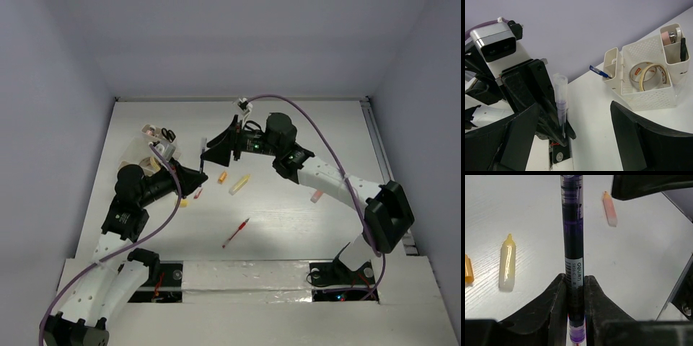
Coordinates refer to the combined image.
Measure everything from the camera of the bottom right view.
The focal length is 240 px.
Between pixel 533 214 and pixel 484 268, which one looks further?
pixel 533 214

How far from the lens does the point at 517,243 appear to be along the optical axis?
1.445 feet

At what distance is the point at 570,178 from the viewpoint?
0.322 ft

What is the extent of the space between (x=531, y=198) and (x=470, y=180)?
11.9cm

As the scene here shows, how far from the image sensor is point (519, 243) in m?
0.443

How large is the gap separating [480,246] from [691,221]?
2.169ft

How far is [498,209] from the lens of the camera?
458 mm

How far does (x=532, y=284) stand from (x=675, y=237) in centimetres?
44.8

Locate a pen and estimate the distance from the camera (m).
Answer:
[573,219], 0.106 m

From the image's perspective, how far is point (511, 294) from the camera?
0.393m

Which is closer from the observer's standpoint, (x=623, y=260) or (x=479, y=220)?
(x=479, y=220)

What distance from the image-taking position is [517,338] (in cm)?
4.5

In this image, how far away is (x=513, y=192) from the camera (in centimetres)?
49.3

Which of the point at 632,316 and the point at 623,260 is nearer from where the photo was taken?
the point at 632,316

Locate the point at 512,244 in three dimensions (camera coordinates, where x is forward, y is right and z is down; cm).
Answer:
(42.8, -11.7, -2.8)

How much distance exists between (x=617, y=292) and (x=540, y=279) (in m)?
0.160

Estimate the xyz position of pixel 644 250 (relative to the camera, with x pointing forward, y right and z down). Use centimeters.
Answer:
(58.4, 15.9, -2.4)

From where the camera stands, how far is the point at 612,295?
479 mm
